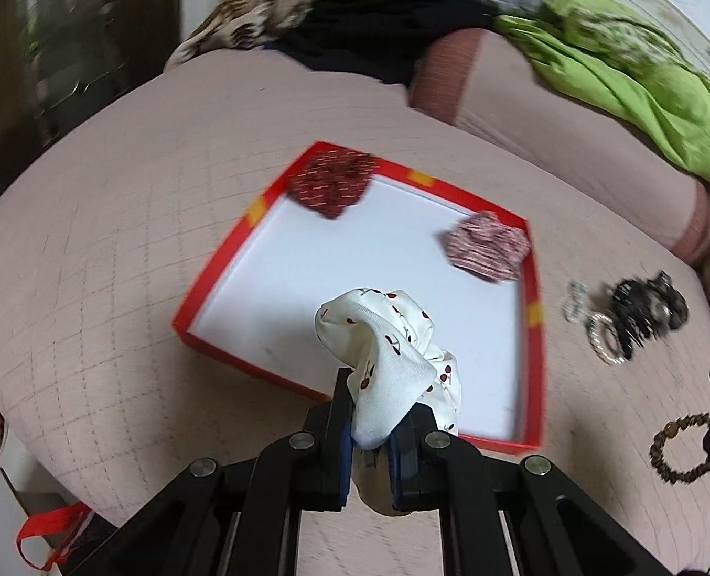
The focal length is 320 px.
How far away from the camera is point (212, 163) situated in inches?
13.02

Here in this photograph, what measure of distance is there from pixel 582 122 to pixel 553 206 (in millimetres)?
234

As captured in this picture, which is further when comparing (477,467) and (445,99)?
(445,99)

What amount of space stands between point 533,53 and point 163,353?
72.5cm

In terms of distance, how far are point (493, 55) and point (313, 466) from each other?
681 mm

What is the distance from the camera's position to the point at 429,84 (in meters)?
0.524

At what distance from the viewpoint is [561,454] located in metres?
0.201

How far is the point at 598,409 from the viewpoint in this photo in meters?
0.232

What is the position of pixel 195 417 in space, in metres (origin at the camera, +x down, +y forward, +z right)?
(0.083, 0.178, -0.104)

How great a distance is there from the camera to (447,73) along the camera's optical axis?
493 millimetres

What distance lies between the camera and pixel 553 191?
461mm

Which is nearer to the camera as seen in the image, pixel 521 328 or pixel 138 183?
pixel 521 328

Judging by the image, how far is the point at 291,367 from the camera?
20.9 centimetres

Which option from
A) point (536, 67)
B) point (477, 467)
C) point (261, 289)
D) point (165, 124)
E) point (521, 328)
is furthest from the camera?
point (536, 67)

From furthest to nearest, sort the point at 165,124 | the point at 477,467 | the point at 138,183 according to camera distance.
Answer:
the point at 165,124 → the point at 138,183 → the point at 477,467

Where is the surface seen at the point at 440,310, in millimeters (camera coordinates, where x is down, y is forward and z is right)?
(19, 259, 70)

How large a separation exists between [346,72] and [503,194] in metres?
0.403

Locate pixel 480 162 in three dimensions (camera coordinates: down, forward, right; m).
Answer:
(-0.199, 0.451, 0.195)

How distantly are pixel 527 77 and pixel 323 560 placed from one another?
2.390 ft

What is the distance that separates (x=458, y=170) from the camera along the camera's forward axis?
414 millimetres

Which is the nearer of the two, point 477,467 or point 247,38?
point 477,467

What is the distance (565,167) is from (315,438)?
2.204 feet

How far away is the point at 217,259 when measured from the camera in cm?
22.3
